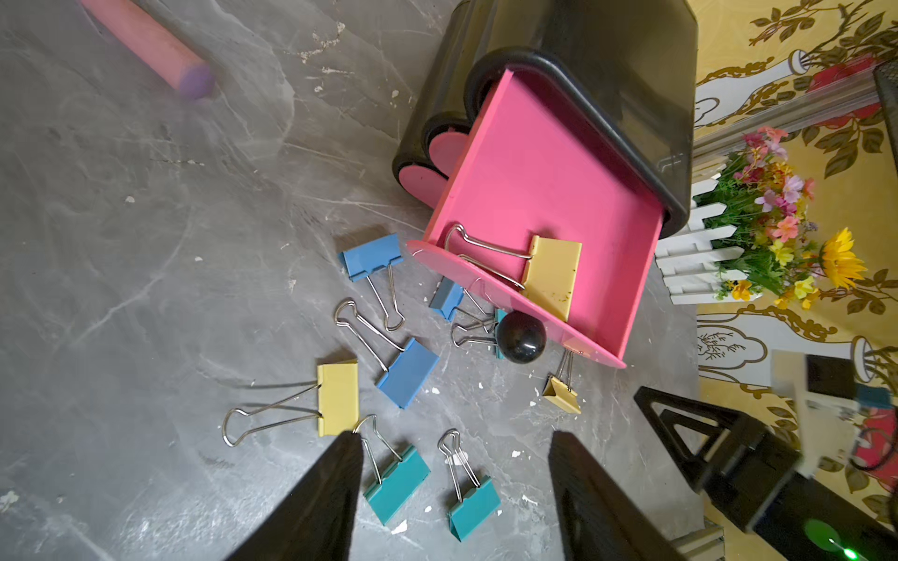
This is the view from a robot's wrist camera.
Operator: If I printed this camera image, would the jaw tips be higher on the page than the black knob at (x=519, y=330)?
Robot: No.
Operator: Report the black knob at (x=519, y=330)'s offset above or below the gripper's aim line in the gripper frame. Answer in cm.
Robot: Down by 2.5cm.
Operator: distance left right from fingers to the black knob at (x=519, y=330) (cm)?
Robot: Right by 4.1cm.
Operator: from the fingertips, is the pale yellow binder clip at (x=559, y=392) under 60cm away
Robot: Yes.
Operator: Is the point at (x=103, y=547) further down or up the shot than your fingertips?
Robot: Down.
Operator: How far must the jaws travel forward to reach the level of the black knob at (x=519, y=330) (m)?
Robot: Approx. 0.090m.
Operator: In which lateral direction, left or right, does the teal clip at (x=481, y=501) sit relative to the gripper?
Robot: Right.
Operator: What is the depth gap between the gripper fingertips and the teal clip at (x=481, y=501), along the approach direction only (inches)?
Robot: Approx. 4.4in.
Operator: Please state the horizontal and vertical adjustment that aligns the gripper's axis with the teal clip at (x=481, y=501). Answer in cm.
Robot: Right by 3.0cm, down by 22.7cm.
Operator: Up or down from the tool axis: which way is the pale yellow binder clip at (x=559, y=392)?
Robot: Down.
